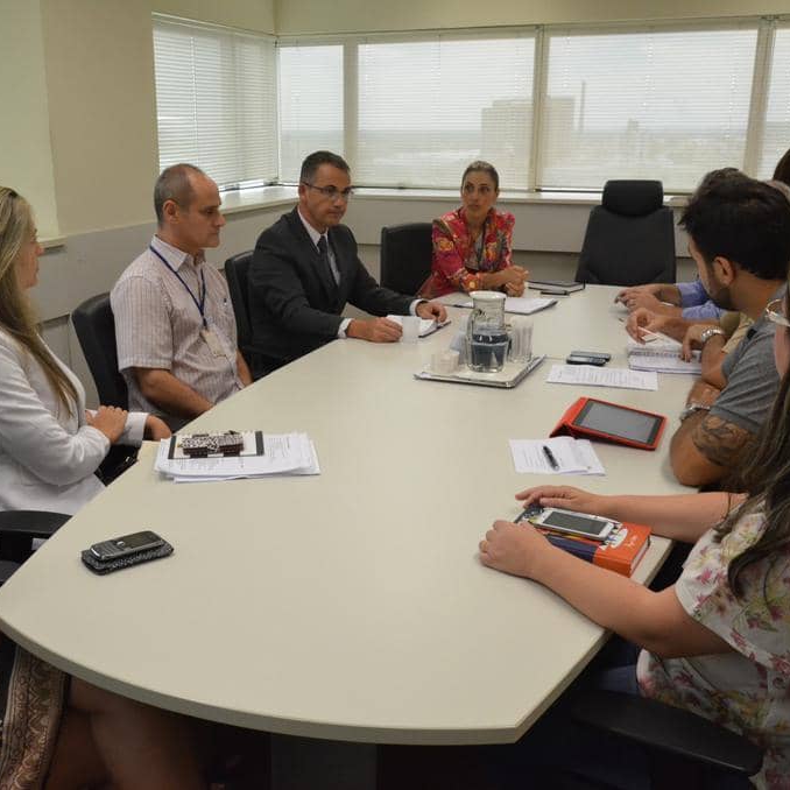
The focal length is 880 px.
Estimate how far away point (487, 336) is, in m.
2.69
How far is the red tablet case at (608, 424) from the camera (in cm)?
212.9
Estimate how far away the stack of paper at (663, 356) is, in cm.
295.7
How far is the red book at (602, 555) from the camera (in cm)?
147.5
